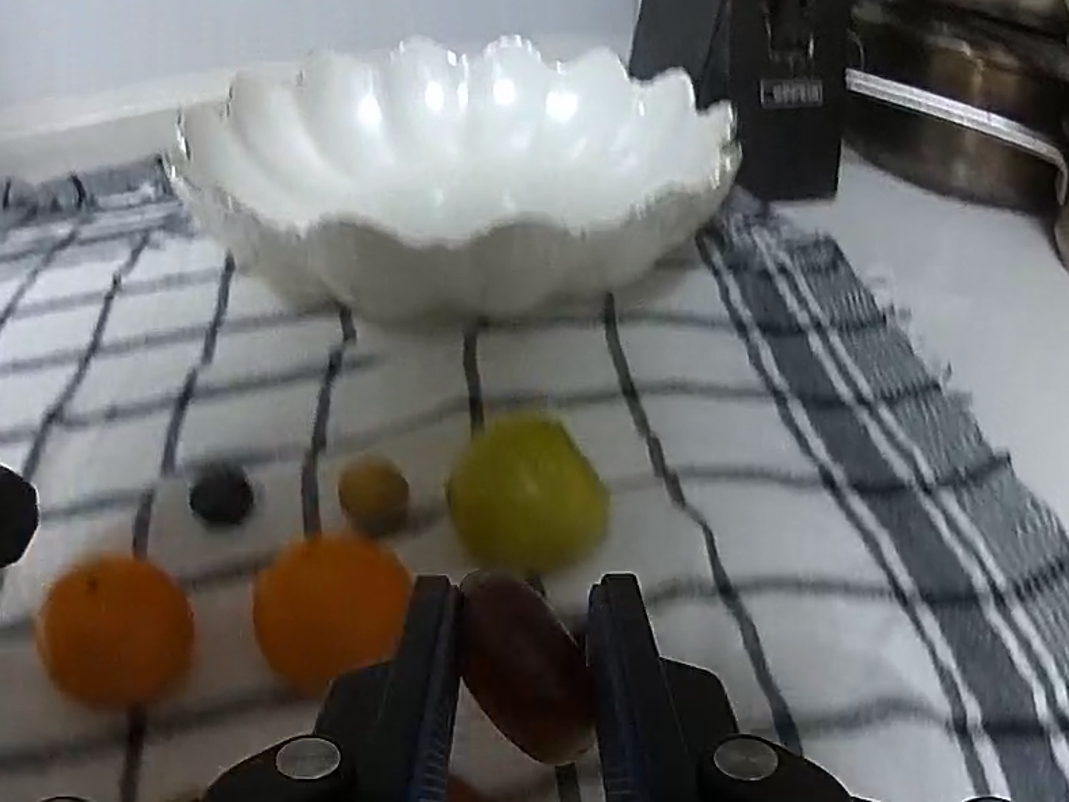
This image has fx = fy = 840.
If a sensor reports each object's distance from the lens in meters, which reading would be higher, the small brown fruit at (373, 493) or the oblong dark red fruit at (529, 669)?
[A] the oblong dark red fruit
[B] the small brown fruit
B
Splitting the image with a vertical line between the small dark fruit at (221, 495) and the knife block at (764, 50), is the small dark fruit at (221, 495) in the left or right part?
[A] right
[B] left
B
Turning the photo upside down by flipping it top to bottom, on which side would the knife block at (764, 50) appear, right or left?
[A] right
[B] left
A
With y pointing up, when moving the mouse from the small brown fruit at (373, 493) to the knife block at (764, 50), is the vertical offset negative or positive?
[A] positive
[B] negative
A
